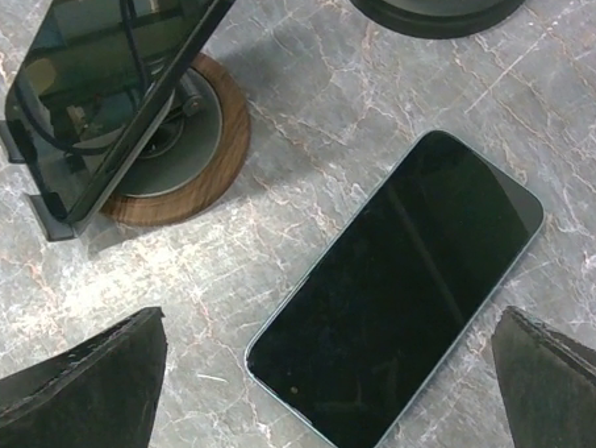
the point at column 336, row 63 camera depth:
0.292 meters
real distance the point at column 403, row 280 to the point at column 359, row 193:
0.048 meters
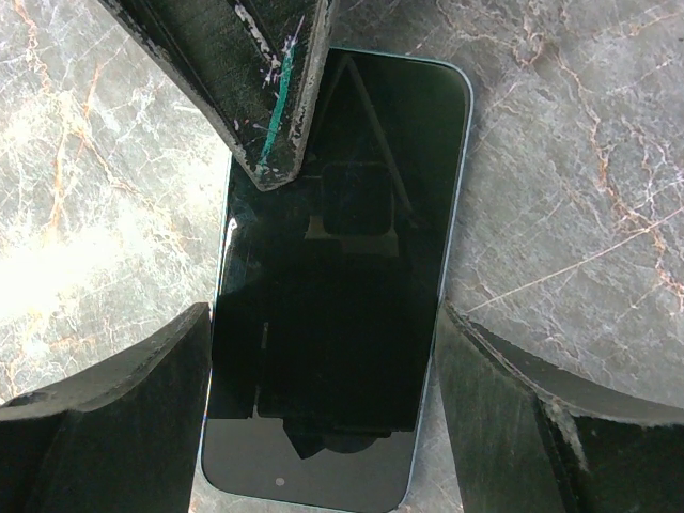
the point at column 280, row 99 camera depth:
0.115 meters
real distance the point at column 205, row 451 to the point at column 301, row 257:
0.080 meters
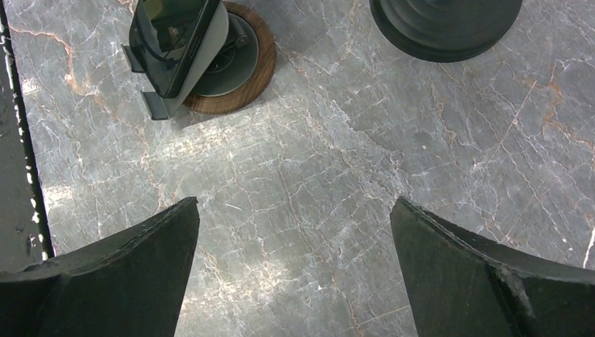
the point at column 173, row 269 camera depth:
0.118 meters
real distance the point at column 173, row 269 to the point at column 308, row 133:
0.161 meters
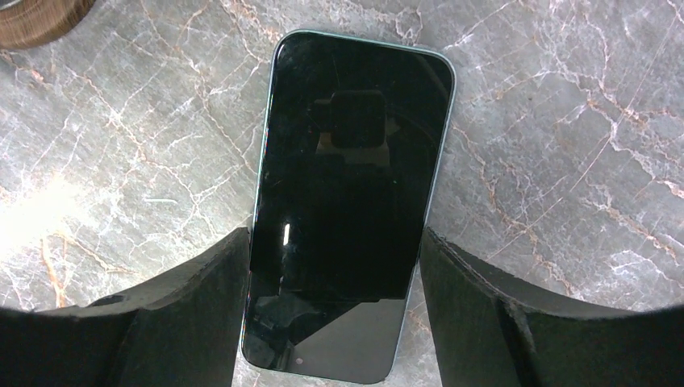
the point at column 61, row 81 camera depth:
0.144 meters
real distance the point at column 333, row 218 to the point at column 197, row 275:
0.067 meters
